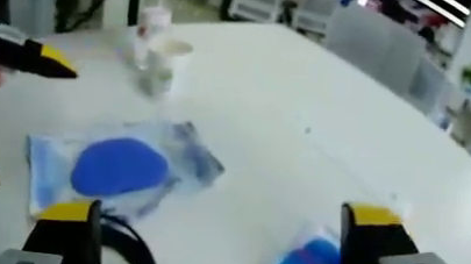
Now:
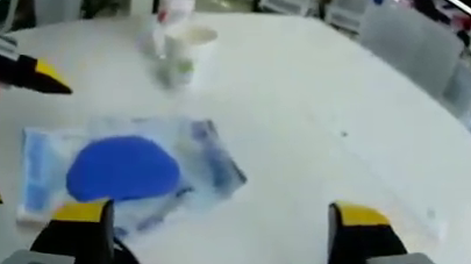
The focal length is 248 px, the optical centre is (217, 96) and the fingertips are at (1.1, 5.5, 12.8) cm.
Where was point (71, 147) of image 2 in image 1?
[72, 149]
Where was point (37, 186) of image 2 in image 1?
[45, 185]
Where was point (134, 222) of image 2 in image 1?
[132, 210]
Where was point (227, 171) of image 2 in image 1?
[207, 163]
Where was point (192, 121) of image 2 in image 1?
[173, 123]
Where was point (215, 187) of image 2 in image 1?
[198, 177]
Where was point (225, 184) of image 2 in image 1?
[206, 174]
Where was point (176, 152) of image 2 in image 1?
[163, 150]
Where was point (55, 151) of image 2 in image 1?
[58, 154]
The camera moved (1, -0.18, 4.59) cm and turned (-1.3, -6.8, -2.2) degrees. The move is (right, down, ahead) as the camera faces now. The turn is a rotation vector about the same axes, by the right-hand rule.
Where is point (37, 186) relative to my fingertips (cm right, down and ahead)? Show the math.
In image 1: (45, 185)
Lens distortion: too large to triangulate
Estimated depth ≈ 16.8 cm
Right of the camera ≈ -16.1 cm
Down from the camera ≈ 8.2 cm
From the fingertips = (right, down, depth) − fingertips = (-16.1, 8.2, 16.8) − (1.1, 5.5, 12.8) = (-17.2, 2.7, 4.0) cm
Is that point where the fingertips would close? no
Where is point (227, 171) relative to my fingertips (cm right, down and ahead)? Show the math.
In image 1: (207, 163)
Lens distortion: small
Without the rotation = (207, 163) rotated by (1.3, 6.8, 2.2) degrees = (234, 157)
Disparity in y = 157 − 171 = -14 px
Pixels from centre = 157 − 96 = 61 px
Depth = (focal length × move down − pixels from centre × move ahead) ÷ disparity = (248 × (-0.18) − 61 × 4.59) ÷ (-14) = (-44.64 − 279.99) ÷ (-14) = -324.63 ÷ (-14) = 23.2 cm
Right of the camera ≈ 1.0 cm
Down from the camera ≈ 7.3 cm
From the fingertips = (right, down, depth) − fingertips = (1.0, 7.3, 23.2) − (1.1, 5.5, 12.8) = (-0.1, 1.8, 10.4) cm
Is that point where the fingertips would close? no
